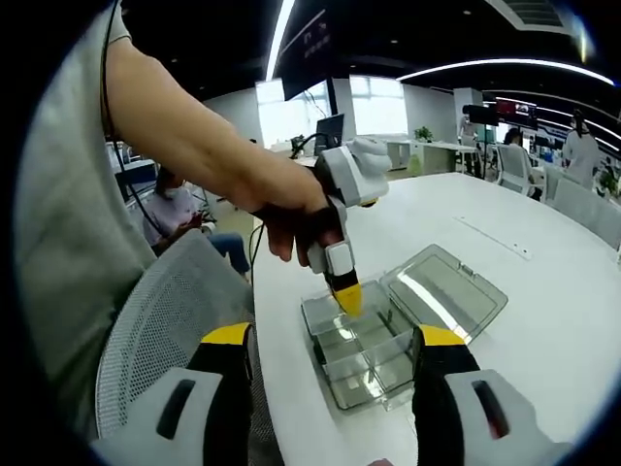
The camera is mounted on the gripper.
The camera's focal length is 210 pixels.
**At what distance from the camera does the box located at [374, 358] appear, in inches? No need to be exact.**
8 in

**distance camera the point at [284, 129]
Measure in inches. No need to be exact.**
139 in

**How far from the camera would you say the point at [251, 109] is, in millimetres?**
3240 mm

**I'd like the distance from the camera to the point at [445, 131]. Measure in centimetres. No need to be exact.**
437 cm

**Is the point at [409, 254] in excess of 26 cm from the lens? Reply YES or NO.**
YES

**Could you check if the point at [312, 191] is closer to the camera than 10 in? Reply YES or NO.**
YES

